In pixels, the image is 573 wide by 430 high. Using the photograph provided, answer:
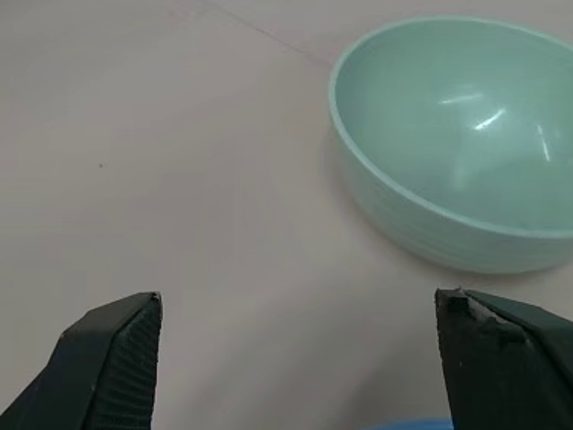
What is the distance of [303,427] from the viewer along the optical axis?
19.9 cm

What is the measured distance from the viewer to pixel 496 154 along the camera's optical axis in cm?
27.7

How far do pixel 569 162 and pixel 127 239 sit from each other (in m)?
0.191

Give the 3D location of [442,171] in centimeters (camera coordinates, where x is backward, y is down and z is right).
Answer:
(-27.2, -1.9, 7.0)

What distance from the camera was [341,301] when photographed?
23.5 centimetres

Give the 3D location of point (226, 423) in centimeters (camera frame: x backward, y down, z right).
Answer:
(-19.5, 7.0, -2.0)

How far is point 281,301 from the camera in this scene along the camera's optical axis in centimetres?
23.2

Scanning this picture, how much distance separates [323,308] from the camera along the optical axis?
0.761 feet

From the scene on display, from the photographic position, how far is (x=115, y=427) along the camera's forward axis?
0.071 meters

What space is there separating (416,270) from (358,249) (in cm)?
2.6

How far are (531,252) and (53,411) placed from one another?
0.596 ft

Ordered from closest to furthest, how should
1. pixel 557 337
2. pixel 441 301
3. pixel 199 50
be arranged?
pixel 557 337, pixel 441 301, pixel 199 50

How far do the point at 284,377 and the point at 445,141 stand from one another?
13.6cm

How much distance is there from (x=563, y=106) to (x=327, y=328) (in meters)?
0.147

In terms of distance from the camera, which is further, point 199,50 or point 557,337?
point 199,50

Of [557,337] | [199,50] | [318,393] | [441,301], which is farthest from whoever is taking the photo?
[199,50]

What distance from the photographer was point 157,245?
0.793 feet

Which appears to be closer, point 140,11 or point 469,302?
point 469,302

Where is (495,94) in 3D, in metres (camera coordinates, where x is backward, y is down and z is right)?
(-0.282, -0.055, 0.096)

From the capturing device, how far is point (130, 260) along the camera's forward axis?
0.235 metres

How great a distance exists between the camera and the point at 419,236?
21.8 centimetres

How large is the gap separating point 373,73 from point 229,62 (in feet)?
0.327

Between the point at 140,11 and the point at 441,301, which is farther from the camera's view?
the point at 140,11
